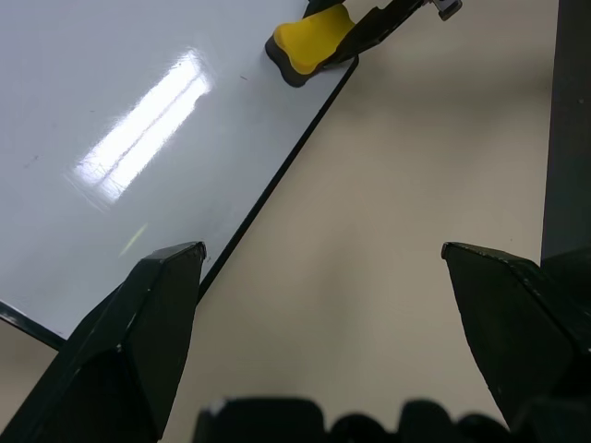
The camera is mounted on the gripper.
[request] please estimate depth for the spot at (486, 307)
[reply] 8.2cm.
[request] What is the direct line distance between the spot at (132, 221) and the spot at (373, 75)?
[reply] 20.8cm.
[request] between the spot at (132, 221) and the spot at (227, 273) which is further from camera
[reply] The spot at (227, 273).
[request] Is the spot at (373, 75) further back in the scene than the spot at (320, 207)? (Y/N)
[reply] Y.
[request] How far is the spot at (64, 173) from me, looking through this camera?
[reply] 15.2cm.
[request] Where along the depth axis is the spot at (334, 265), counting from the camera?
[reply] 20.8cm.
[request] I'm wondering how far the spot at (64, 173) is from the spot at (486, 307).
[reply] 16.3cm.
